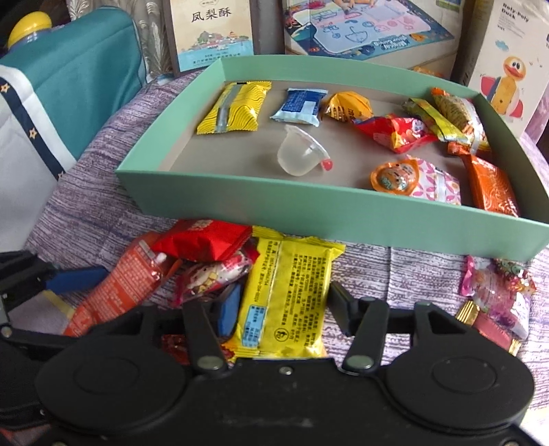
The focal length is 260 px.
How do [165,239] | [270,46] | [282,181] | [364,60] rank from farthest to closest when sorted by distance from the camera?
[270,46] → [364,60] → [165,239] → [282,181]

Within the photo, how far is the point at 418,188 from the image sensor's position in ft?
0.65

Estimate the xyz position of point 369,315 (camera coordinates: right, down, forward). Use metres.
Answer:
(0.029, 0.030, 0.080)

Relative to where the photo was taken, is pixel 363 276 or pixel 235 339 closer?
pixel 235 339

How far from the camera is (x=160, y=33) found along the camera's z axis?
0.35 m

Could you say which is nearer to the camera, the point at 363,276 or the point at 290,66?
the point at 363,276

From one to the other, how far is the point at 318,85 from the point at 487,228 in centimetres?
27.6

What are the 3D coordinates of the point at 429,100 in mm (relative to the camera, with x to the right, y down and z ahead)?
(202, -175, 282)

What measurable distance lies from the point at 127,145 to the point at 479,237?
0.38 metres

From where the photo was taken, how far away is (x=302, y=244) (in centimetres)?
16.5

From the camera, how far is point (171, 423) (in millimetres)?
35

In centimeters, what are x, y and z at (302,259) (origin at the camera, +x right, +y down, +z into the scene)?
(1.1, 2.1, 15.9)

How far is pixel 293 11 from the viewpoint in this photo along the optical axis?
1.029ft

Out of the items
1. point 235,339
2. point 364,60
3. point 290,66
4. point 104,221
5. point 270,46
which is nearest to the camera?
point 235,339

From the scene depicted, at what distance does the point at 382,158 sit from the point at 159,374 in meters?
0.25

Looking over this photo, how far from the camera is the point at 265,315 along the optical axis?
0.14m

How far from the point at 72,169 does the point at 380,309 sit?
36.7 centimetres

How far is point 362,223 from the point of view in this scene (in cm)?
16.6

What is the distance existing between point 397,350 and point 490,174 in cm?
20.4

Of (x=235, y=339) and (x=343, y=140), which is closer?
(x=235, y=339)

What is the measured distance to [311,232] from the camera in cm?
18.5

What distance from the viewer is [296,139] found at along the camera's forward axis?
0.21 m

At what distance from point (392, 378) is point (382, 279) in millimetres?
130
